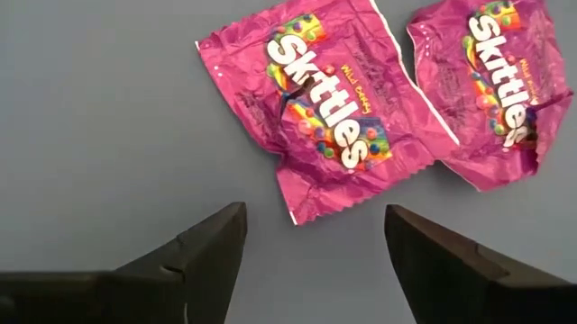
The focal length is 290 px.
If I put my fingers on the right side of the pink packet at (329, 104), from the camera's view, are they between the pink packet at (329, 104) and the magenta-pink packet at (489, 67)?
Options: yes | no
yes
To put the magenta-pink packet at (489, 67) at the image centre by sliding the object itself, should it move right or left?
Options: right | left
left
